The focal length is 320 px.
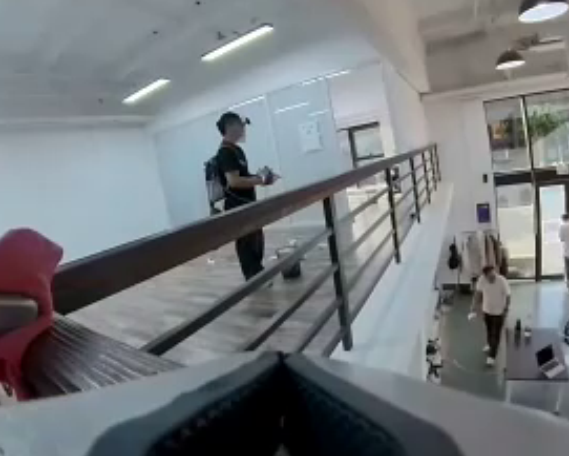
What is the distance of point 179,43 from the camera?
4.58 meters

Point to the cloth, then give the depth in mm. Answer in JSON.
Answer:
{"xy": [26, 259], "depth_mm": 225}

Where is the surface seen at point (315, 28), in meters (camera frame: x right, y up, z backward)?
(0.489, 3.059, -4.308)

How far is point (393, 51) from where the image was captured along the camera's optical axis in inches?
116.57

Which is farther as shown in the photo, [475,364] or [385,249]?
[475,364]

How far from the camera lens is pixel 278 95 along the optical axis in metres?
4.80

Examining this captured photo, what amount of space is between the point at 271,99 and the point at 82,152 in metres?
3.75

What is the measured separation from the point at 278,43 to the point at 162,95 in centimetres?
274.4

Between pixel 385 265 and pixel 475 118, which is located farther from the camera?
pixel 475 118

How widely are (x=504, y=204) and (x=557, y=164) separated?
1.45 m

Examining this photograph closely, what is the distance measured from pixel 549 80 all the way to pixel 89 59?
862.3cm

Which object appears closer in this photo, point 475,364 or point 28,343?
point 28,343

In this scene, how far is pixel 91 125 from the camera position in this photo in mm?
5399

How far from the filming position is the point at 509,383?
326.7 cm

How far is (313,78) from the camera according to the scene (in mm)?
4515

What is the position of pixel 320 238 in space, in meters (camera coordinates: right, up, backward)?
(0.155, -0.046, -1.365)

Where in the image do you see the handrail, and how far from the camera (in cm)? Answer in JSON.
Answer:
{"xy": [152, 261], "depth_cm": 63.6}

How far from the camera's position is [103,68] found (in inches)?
195.22

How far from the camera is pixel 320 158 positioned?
4.69 metres
